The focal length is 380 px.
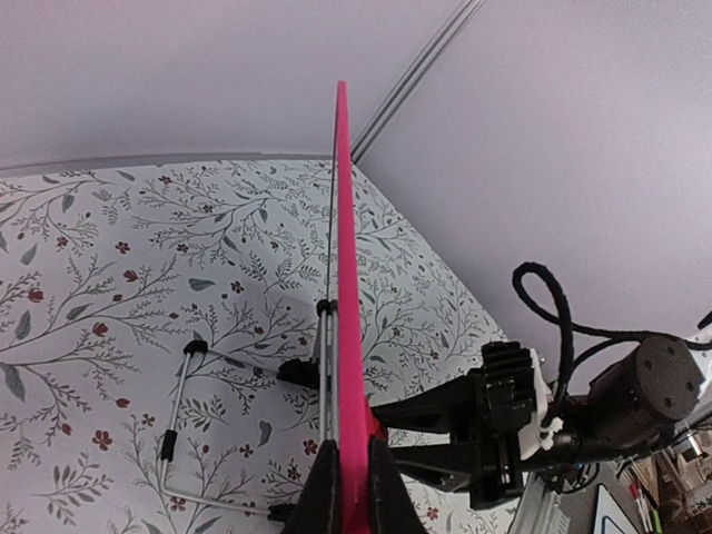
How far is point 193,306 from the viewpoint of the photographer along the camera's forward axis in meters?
0.379

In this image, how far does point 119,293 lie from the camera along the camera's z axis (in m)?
0.332

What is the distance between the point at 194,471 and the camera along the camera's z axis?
0.266m

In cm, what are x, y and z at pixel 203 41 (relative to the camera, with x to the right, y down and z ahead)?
(-19.7, -29.1, 41.6)

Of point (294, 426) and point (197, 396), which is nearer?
point (197, 396)

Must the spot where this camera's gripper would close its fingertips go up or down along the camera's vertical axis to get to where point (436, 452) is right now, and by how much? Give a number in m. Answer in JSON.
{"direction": "down", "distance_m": 0.066}

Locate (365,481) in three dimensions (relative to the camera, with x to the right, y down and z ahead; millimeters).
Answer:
(3, 50, 76)

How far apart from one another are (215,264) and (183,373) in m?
0.154

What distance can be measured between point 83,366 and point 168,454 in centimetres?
10.6

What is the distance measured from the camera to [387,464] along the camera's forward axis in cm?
7.8

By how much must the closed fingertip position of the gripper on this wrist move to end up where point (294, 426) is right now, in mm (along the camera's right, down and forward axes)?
(-59, 113, 260)

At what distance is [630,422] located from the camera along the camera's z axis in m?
0.172

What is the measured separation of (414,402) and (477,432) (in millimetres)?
47

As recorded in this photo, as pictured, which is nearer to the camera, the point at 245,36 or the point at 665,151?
the point at 245,36

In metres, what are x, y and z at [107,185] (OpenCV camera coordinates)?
(-0.311, -0.097, 0.405)

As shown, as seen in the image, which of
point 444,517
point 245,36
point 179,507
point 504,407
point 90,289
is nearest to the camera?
point 504,407

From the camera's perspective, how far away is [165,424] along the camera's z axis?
0.279 meters

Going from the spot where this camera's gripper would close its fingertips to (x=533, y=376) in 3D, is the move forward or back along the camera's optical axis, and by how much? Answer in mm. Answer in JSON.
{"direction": "forward", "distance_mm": 67}

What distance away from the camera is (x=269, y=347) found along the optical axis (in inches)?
15.88

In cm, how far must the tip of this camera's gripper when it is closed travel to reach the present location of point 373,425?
15.7

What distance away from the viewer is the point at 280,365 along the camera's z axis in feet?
1.294

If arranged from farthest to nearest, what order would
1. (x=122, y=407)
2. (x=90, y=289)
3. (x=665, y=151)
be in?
(x=665, y=151)
(x=90, y=289)
(x=122, y=407)

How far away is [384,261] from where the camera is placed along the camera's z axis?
2.168 feet

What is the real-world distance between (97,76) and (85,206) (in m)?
0.158

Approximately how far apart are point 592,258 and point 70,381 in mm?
847

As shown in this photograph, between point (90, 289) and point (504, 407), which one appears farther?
point (90, 289)

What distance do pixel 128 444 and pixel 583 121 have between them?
2.830ft
